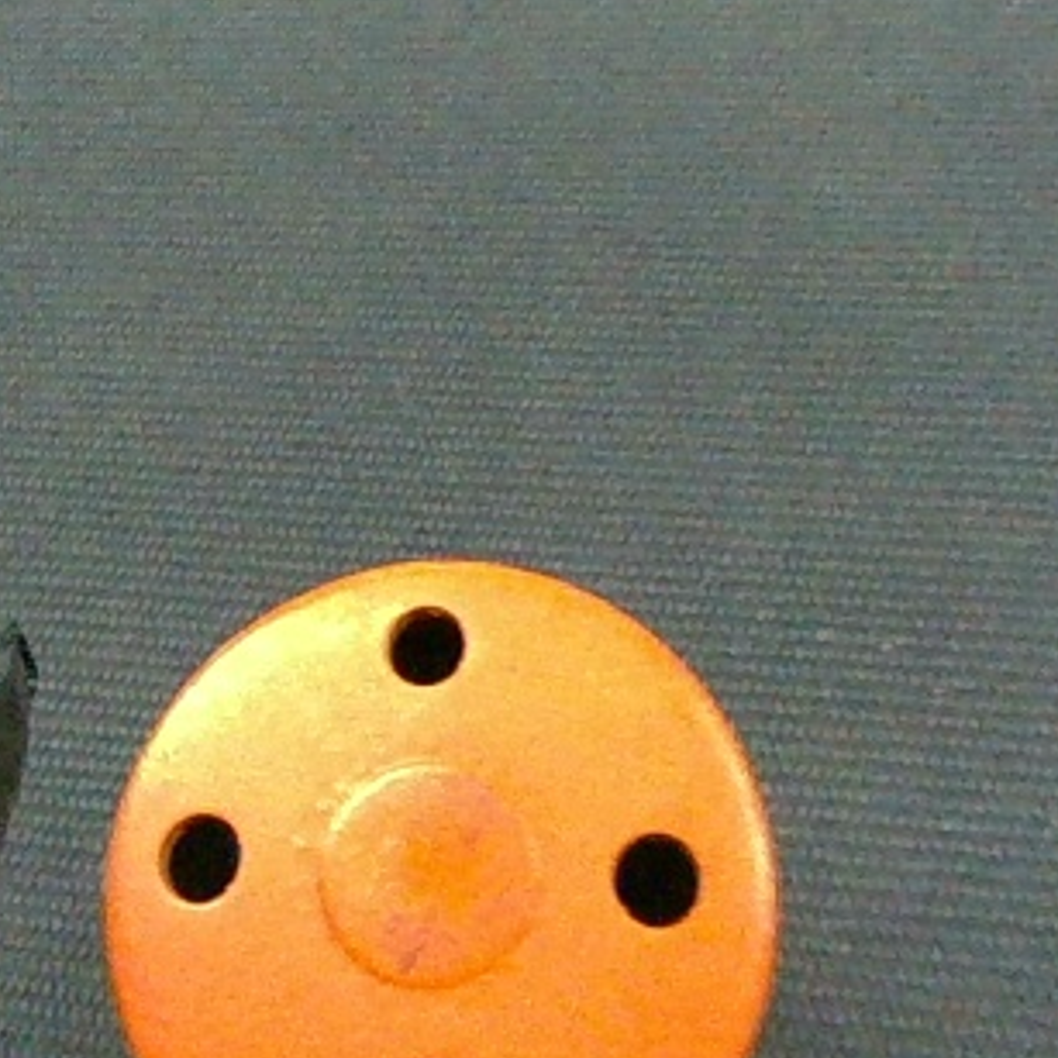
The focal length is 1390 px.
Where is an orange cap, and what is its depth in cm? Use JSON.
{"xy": [442, 880], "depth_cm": 9.4}
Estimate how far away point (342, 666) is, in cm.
10.2
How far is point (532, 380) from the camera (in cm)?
20.5
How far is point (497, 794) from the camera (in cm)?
9.6
